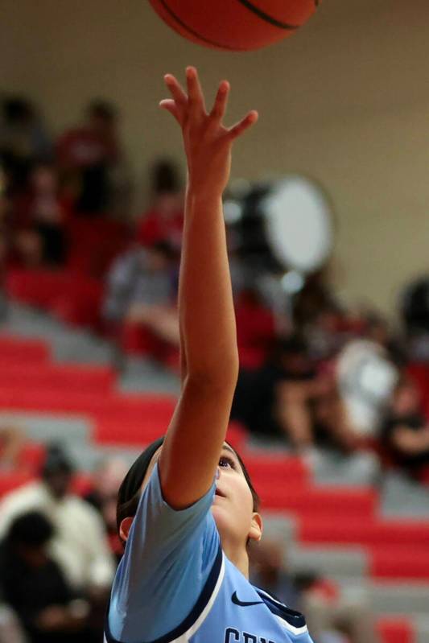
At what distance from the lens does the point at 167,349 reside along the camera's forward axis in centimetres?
1732

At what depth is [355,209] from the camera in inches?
865

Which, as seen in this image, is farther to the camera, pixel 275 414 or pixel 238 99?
pixel 238 99

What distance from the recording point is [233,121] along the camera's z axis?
69.1 feet

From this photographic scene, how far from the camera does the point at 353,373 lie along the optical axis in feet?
55.6

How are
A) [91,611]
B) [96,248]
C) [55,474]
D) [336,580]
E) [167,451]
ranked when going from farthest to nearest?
[96,248]
[336,580]
[55,474]
[91,611]
[167,451]

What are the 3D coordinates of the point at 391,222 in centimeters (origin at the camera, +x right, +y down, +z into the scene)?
(158, -88, 2173)

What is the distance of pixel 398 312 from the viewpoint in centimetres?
2110

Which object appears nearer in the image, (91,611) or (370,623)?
(91,611)

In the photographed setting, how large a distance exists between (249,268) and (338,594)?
627cm

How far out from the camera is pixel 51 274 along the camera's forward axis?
18.8 metres

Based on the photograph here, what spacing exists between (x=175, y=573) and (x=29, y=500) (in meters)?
7.97

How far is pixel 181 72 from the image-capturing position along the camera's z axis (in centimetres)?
2204

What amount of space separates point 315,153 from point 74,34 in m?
2.93

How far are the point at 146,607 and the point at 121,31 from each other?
20248 millimetres

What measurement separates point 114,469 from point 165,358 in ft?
17.9

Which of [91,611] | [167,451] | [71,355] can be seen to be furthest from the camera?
[71,355]

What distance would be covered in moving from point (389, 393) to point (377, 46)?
5597 millimetres

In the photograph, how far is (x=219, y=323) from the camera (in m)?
3.33

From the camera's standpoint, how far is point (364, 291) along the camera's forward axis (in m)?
21.6

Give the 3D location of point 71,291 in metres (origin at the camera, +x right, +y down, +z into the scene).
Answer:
(-1.09, -0.23, 18.63)

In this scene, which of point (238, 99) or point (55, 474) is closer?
point (55, 474)

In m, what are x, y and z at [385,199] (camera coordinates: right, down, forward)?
(1.53, -1.09, 21.79)
